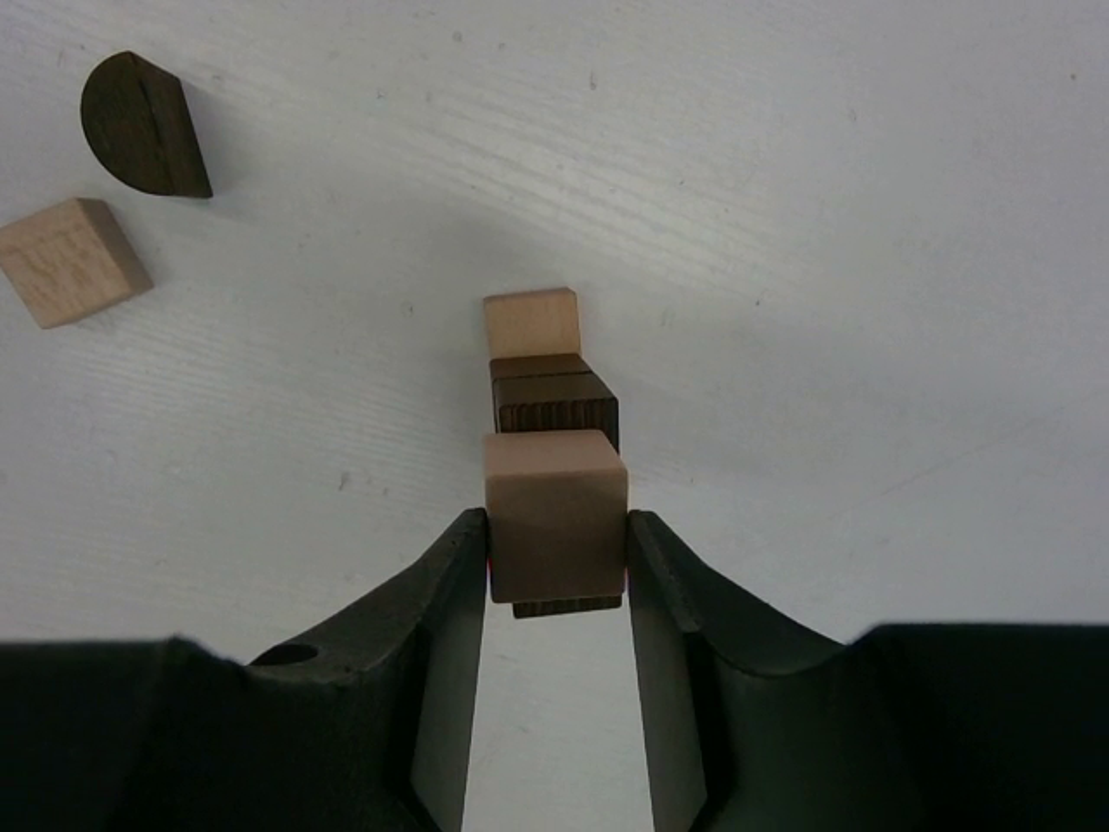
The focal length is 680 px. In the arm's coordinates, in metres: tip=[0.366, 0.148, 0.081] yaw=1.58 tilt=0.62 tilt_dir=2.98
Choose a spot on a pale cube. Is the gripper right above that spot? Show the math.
Pale cube: pixel (555, 496)
Where the gripper would land: (561, 508)
Offset right in the image ≈ -0.002 m
Offset up in the image ≈ 0.007 m
Image right, in the arm's axes = (cos(yaw), sin(yaw)) = (cos(1.58), sin(1.58)) = (-0.009, 1.000)
Image up, in the arm's axes = (-sin(yaw), cos(yaw)) = (-1.000, -0.009)
Move = offset right · image right + offset up · image up = -0.002 · (-0.009, 1.000) + 0.007 · (-1.000, -0.009) = (-0.007, -0.002) m
New position = tip + move = (0.366, 0.148) + (-0.007, -0.002) = (0.359, 0.146) m
Length of the move = √((-0.007)² + (-0.002)²) = 0.007 m
Lined up (within 0.02 m)? 0.007 < 0.02, so yes
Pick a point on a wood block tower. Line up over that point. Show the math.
Wood block tower: pixel (551, 399)
Where the gripper would land: (561, 508)
Offset right in the image ≈ 0.001 m
Offset up in the image ≈ 0.019 m
Image right, in the arm's axes = (cos(yaw), sin(yaw)) = (cos(1.58), sin(1.58)) = (-0.009, 1.000)
Image up, in the arm's axes = (-sin(yaw), cos(yaw)) = (-1.000, -0.009)
Move = offset right · image right + offset up · image up = 0.001 · (-0.009, 1.000) + 0.019 · (-1.000, -0.009) = (-0.019, 0.001) m
New position = tip + move = (0.366, 0.148) + (-0.019, 0.001) = (0.347, 0.149) m
Length of the move = √((-0.019)² + 0.001²) = 0.019 m
Lined up to begin with (within 0.02 m)? 0.019 < 0.02, so yes
